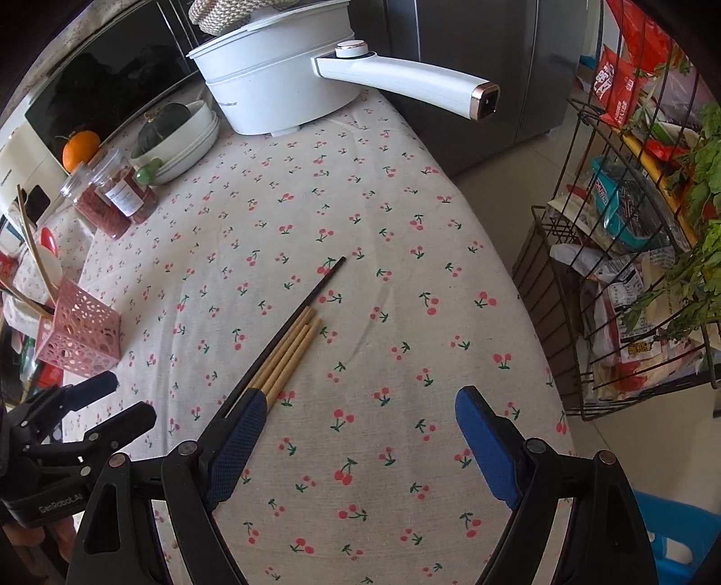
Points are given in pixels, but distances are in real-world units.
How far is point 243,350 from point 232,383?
2.8cm

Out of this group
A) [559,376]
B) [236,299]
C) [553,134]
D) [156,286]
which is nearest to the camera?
[236,299]

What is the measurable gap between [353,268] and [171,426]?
21.0 cm

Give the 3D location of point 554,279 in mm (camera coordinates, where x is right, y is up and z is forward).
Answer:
(250, 49, 296)

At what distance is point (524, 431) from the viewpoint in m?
0.147

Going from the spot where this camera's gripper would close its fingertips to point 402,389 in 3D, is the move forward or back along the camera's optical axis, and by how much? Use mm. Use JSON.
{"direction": "forward", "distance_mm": 45}

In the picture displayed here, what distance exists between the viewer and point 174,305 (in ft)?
0.768

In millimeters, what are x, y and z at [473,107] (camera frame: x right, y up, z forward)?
(87, 164, 160)

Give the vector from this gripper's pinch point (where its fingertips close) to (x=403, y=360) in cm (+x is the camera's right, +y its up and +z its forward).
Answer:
(2.6, 0.7, 5.3)

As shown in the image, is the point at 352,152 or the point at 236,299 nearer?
the point at 236,299

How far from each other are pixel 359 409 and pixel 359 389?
0.014 m

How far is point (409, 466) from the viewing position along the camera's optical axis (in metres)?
0.152

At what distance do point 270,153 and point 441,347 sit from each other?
1.043ft

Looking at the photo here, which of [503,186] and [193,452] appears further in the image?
[503,186]

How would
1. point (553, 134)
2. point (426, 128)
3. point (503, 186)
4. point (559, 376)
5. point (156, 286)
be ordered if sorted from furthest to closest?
1. point (553, 134)
2. point (503, 186)
3. point (426, 128)
4. point (559, 376)
5. point (156, 286)

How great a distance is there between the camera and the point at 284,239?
0.792 feet

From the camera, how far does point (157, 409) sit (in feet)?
0.632

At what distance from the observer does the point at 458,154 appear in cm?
55.2

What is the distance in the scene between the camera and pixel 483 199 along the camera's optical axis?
0.602 metres

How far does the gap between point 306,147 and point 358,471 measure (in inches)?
13.67

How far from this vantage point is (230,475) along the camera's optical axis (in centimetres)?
7.2

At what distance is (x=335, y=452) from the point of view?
0.164m

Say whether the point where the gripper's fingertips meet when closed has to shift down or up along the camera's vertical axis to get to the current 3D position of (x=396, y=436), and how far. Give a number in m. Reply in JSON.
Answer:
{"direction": "down", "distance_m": 0.039}

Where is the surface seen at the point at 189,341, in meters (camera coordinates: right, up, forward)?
(-0.156, -0.022, 0.215)

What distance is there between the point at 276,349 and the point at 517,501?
0.180 meters

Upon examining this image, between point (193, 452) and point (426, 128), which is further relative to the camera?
point (426, 128)

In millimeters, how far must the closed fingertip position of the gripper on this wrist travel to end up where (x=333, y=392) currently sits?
58
